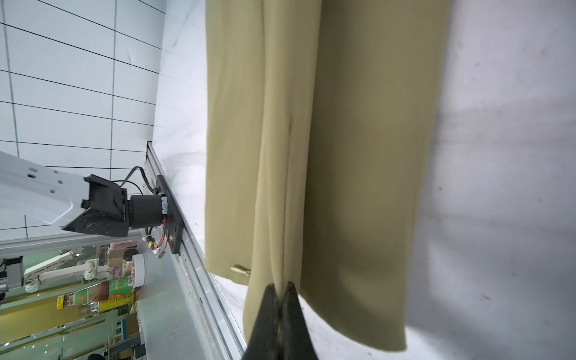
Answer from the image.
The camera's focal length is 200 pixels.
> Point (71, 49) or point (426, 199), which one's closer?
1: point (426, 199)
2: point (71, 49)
1
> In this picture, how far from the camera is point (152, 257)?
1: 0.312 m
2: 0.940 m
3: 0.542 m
3
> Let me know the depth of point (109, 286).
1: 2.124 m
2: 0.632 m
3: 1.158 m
2
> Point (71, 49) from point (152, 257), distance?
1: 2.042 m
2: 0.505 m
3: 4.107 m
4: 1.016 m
2
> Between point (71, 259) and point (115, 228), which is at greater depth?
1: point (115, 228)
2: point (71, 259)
2
